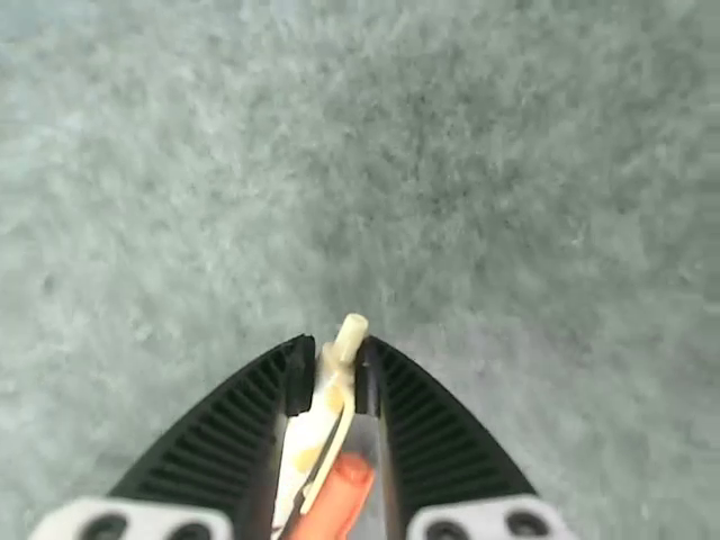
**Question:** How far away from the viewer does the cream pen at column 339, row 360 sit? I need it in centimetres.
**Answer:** The camera sees the cream pen at column 339, row 360 at a depth of 12.7 centimetres.

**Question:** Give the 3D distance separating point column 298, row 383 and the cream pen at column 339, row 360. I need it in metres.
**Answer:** The vector from point column 298, row 383 to the cream pen at column 339, row 360 has a length of 0.015 metres.

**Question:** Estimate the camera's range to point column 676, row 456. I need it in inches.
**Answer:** The camera is separated from point column 676, row 456 by 5.6 inches.

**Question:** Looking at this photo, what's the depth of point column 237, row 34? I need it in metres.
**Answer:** The estimated depth of point column 237, row 34 from the camera is 0.128 metres.

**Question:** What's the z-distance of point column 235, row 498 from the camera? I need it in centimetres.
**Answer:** In this image, the depth of point column 235, row 498 is roughly 8.2 centimetres.

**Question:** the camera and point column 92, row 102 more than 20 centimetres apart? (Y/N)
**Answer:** N

